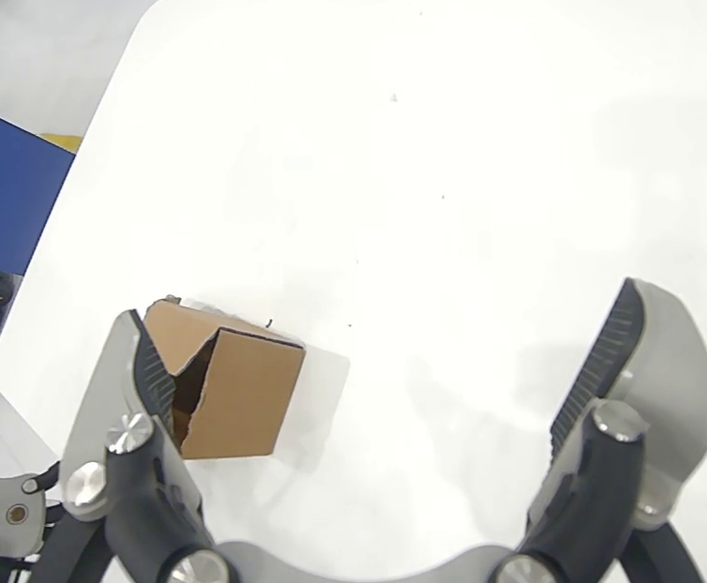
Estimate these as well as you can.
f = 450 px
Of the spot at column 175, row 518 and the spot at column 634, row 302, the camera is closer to the spot at column 175, row 518.
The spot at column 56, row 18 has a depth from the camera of 3014 mm.
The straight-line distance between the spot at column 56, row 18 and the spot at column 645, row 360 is 4066 mm.
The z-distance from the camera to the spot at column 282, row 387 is 325 mm.
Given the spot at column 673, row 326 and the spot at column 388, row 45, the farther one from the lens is the spot at column 388, row 45.
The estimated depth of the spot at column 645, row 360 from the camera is 85 mm.
